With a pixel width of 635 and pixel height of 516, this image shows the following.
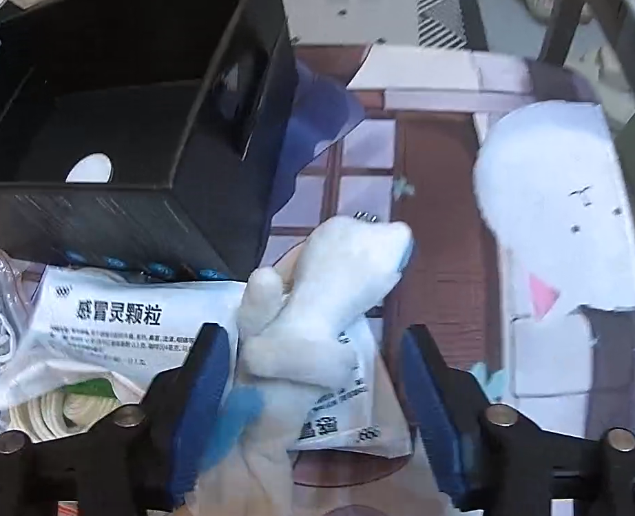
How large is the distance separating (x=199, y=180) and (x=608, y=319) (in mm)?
155

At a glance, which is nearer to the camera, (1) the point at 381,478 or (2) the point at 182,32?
(1) the point at 381,478

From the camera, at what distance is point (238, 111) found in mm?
132

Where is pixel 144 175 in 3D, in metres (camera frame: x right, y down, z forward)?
(-0.082, -0.038, 0.187)

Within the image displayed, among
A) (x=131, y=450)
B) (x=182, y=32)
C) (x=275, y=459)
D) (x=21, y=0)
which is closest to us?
(x=131, y=450)

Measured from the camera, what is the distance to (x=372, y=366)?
138 millimetres

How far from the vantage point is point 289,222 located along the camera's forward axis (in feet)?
0.557

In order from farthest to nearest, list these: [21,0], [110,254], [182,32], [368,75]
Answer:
1. [21,0]
2. [368,75]
3. [182,32]
4. [110,254]

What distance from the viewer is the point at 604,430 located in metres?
0.120

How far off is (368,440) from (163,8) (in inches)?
7.78

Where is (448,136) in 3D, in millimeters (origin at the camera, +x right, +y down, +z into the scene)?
(59, -54, 178)

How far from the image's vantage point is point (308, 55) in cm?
21.1

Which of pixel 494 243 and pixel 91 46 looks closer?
pixel 494 243

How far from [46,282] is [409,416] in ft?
0.471

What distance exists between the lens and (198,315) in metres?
0.128

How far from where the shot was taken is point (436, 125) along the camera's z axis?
0.182 meters

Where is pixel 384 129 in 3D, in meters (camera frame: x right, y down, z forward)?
(0.031, -0.058, 0.183)

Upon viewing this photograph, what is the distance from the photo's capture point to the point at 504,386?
134 mm

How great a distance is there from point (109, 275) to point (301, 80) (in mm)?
133

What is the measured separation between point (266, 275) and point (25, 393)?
4.20 inches

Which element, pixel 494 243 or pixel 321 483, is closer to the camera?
pixel 321 483

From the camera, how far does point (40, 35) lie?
0.176 metres

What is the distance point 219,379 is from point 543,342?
0.113 meters
